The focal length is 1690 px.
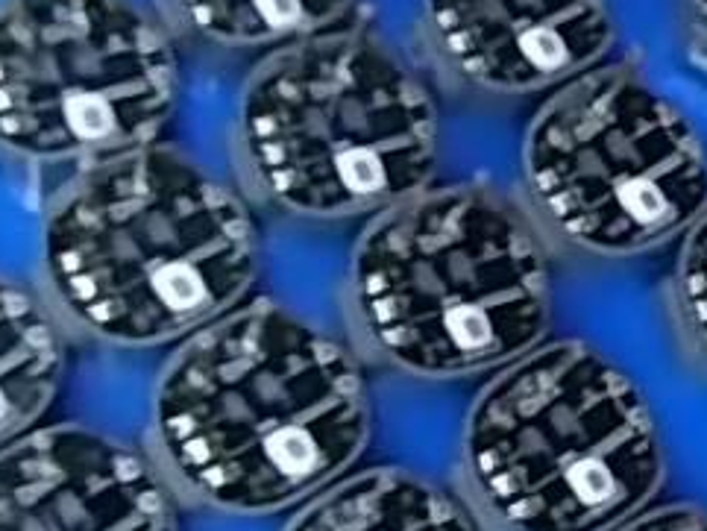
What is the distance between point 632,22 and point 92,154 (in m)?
0.079

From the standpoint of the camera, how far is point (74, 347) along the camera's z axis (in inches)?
8.80

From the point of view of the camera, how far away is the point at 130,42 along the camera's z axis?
235 millimetres

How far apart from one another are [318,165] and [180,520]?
51 millimetres

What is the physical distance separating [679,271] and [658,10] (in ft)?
0.128

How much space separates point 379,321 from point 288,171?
2.4 cm

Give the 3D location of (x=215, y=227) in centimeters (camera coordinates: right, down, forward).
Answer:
(-1.8, -0.5, 22.9)

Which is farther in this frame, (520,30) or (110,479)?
(520,30)

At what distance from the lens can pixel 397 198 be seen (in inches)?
9.10

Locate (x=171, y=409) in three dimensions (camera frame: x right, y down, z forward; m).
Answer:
(-0.024, 0.019, 0.222)

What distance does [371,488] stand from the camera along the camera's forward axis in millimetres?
222

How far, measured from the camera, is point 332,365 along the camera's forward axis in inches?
8.91

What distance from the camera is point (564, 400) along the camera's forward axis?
22.8 centimetres

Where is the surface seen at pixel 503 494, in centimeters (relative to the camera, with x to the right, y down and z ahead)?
(2.0, 3.0, 22.4)

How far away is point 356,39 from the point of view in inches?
9.37

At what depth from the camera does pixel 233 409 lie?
22.4cm

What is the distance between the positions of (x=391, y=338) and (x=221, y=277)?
0.079ft

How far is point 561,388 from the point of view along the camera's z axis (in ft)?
0.750
